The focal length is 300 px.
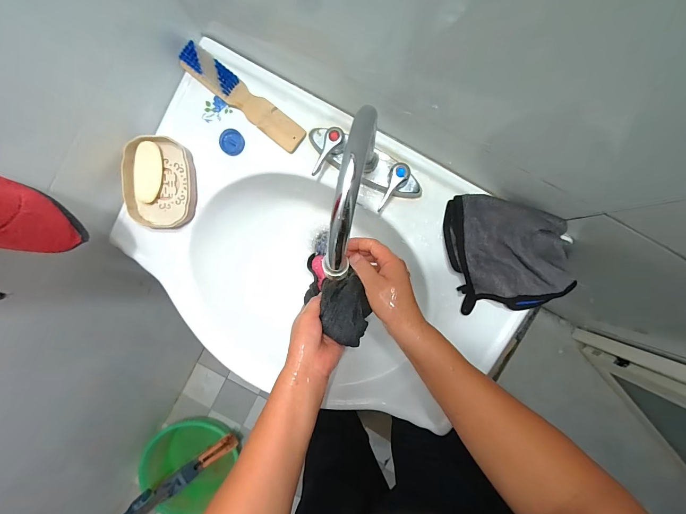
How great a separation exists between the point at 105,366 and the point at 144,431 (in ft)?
1.299

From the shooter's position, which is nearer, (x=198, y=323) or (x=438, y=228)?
(x=438, y=228)

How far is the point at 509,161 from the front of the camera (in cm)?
55.2

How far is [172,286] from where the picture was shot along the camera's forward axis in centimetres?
48.8

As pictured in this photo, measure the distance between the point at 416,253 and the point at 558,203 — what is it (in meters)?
0.260

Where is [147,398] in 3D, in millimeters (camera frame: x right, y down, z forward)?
(-733, 532, 1137)

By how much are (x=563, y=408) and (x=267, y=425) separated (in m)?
1.339

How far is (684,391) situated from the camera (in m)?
0.819

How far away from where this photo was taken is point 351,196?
227mm

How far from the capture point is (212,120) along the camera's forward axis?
46.5 cm

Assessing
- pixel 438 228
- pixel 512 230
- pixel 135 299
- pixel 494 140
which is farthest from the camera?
pixel 135 299

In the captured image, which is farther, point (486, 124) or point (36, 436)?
point (36, 436)

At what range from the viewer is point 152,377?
1127 millimetres

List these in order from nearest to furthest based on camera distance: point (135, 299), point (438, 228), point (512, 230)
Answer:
1. point (512, 230)
2. point (438, 228)
3. point (135, 299)

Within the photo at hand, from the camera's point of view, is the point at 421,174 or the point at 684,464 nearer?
the point at 421,174

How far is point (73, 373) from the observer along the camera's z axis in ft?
2.802

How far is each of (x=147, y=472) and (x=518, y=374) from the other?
4.850 ft

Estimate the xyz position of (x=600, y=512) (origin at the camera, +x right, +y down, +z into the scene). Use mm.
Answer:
(205, 203, 241)

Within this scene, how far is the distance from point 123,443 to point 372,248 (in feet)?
4.232

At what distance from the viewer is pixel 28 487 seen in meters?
0.819

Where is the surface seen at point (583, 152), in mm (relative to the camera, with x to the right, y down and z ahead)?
(362, -157, 456)

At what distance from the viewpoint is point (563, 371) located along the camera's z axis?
1.171m

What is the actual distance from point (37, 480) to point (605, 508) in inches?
50.55
